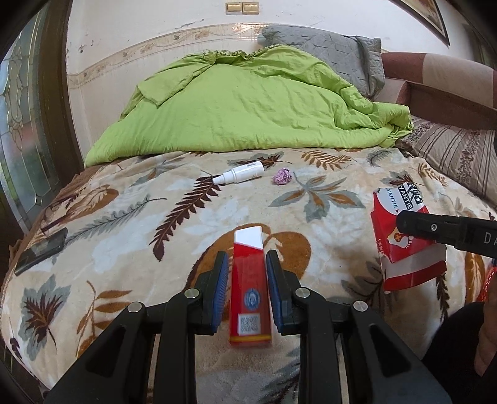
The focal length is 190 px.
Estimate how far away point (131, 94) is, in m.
0.739
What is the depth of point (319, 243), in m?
0.209
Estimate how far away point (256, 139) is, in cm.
52.2
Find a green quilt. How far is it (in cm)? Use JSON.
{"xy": [248, 105], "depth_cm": 56.9}
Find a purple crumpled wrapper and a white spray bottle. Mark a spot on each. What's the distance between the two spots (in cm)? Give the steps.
Purple crumpled wrapper: at (282, 176), depth ≈ 33.5 cm
White spray bottle: at (239, 174), depth ≈ 35.3 cm
Difference across the image ≈ 7.9 cm
Depth difference = 35.3 - 33.5 = 1.8 cm
Total distance = sqrt(difference across the image^2 + depth difference^2) = sqrt(7.9^2 + 1.8^2) = 8.1 cm
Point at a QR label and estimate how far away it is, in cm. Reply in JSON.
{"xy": [249, 324], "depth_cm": 9.0}
